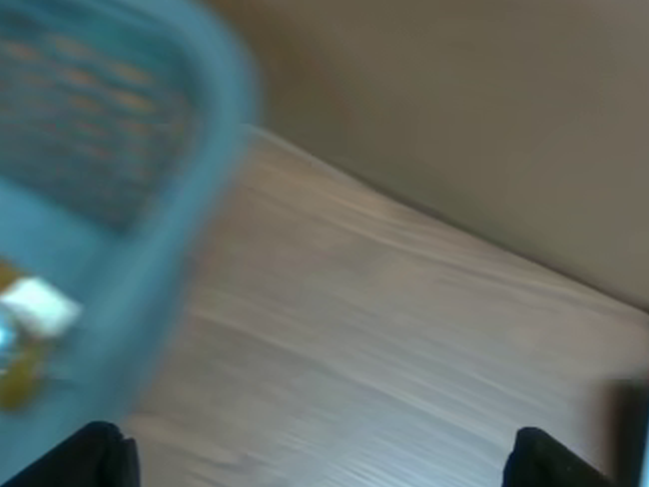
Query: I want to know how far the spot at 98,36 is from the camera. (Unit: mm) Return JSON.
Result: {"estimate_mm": 308}
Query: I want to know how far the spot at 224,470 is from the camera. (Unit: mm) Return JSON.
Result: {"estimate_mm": 478}
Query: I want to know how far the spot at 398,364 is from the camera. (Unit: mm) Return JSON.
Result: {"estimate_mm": 529}
